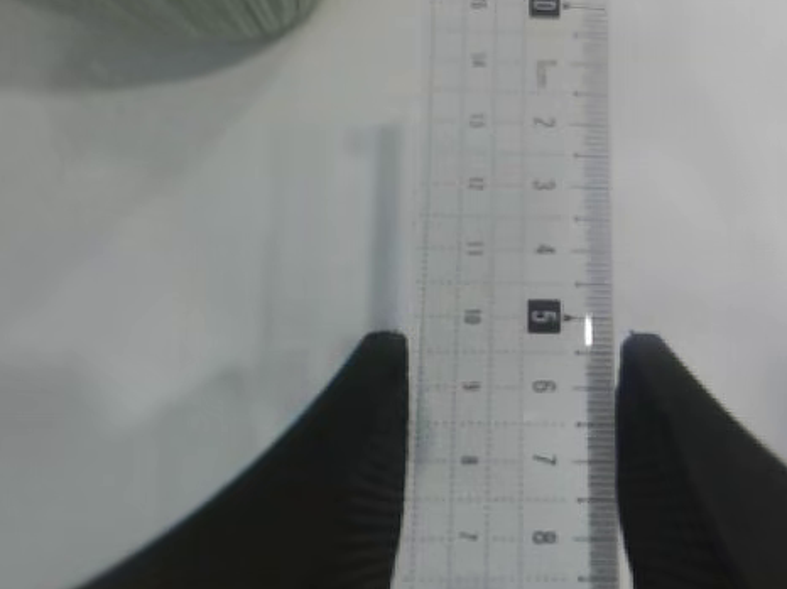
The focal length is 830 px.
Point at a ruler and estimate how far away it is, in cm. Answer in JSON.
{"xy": [509, 529], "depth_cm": 11.9}
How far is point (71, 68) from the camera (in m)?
0.209
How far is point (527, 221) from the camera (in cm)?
12.9
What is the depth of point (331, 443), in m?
0.088
